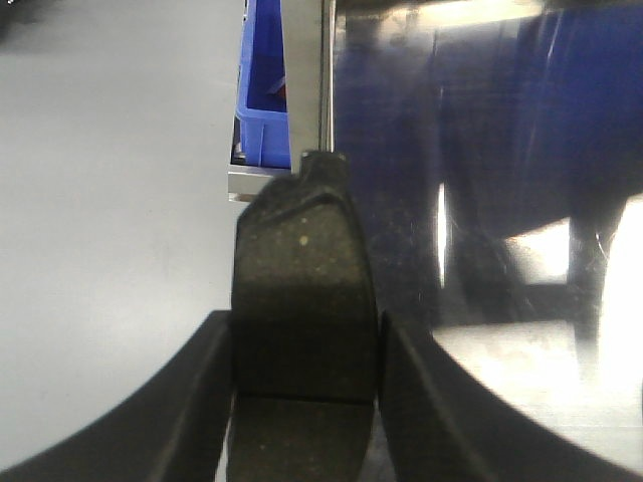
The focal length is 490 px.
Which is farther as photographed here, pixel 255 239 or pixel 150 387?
pixel 255 239

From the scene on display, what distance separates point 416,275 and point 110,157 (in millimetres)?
1225

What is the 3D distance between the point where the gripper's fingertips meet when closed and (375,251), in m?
0.272

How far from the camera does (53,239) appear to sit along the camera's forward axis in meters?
1.260

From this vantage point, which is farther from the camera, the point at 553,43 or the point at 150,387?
the point at 553,43

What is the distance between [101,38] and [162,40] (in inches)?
7.79

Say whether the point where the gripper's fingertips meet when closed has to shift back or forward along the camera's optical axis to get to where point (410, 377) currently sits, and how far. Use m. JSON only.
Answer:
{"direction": "back", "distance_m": 0.028}

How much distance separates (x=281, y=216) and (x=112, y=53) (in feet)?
5.608

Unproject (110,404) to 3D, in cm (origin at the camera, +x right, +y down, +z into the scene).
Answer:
(-42.2, 38.8, 105.8)

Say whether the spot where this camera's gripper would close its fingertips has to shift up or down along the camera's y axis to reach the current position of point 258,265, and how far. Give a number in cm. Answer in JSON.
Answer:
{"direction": "up", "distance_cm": 2.0}

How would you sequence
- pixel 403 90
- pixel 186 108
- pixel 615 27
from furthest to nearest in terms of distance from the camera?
1. pixel 186 108
2. pixel 615 27
3. pixel 403 90

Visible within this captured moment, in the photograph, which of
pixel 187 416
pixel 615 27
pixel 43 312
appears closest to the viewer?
pixel 187 416

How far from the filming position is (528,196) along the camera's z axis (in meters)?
0.412

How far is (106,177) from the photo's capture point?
1.363 metres

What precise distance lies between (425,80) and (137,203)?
101.7 centimetres

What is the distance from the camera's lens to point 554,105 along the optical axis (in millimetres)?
463

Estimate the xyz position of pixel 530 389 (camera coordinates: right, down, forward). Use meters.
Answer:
(0.147, 0.113, 0.334)

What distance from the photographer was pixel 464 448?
66 mm

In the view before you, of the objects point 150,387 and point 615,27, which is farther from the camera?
point 615,27

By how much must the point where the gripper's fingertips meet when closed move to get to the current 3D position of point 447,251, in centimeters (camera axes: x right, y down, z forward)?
(10.6, -0.6, 26.6)

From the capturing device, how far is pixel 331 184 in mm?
120

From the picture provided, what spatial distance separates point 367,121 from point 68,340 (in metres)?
0.965

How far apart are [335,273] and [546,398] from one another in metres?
0.285

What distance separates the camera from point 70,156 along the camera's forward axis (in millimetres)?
1397

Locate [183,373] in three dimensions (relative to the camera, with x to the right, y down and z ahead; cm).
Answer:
(-2.3, 2.8, 9.2)

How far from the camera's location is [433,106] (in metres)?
0.464

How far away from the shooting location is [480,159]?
43.2cm
